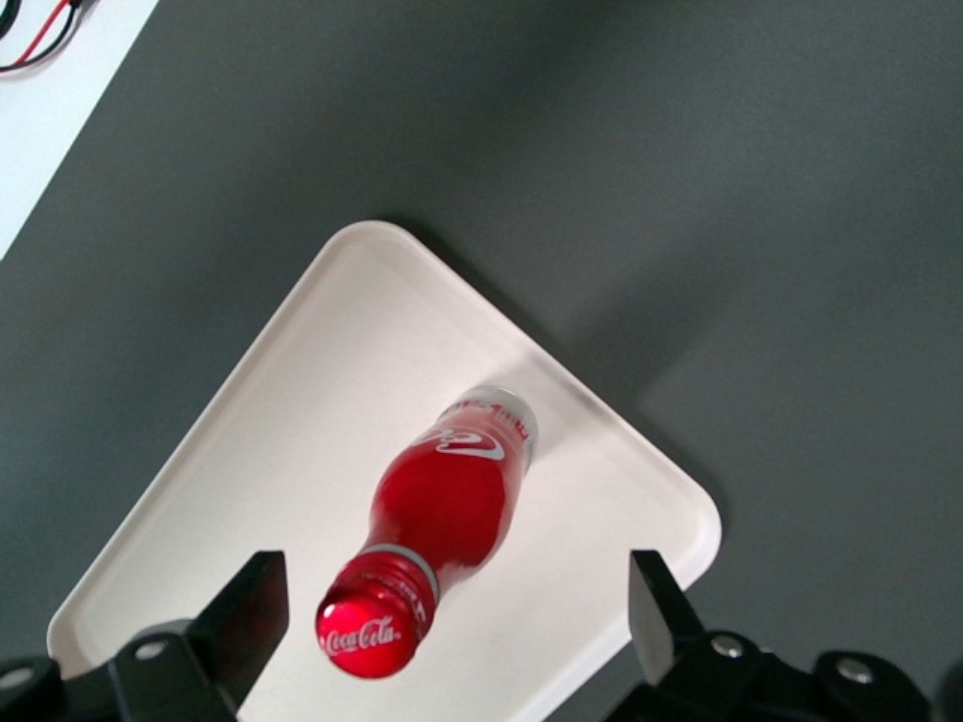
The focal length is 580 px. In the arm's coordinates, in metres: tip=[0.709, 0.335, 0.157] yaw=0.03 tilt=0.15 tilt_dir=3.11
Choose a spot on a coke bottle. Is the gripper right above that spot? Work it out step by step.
Coke bottle: at (453, 504)
Spot straight below the gripper: (477, 508)
Gap right in the image ≈ -0.007 m
Gap up in the image ≈ 0.002 m
Image right, in the arm's axes = (cos(yaw), sin(yaw)) = (cos(0.03), sin(0.03)) = (1.000, 0.030)
Image up, in the arm's axes = (-sin(yaw), cos(yaw)) = (-0.030, 1.000)
Move = gap right × image right + gap up × image up = -0.007 × (1.000, 0.030) + 0.002 × (-0.030, 1.000) = (-0.007, 0.002) m
Target = tip + move = (0.709, 0.335) + (-0.007, 0.002) = (0.702, 0.337) m
Distance to move = √((-0.007)² + 0.002²) = 0.007 m
Lined up (within 0.02 m)? 0.007 < 0.02, so yes
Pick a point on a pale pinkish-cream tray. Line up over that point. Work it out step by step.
Pale pinkish-cream tray: at (270, 452)
Spot straight below the gripper: (477, 508)
Gap right in the image ≈ -0.145 m
Gap up in the image ≈ -0.019 m (measured parallel to the ground, though from here the point appears above the landing spot)
Image right, in the arm's axes = (cos(yaw), sin(yaw)) = (cos(0.03), sin(0.03)) = (1.000, 0.030)
Image up, in the arm's axes = (-sin(yaw), cos(yaw)) = (-0.030, 1.000)
Move = gap right × image right + gap up × image up = -0.145 × (1.000, 0.030) + (-0.019) × (-0.030, 1.000) = (-0.144, -0.023) m
Target = tip + move = (0.709, 0.335) + (-0.144, -0.023) = (0.565, 0.312) m
Distance to move = √((-0.144)² + (-0.023)²) = 0.146 m
Already lined up (within 0.02 m)? 0.146 ≥ 0.02, so no
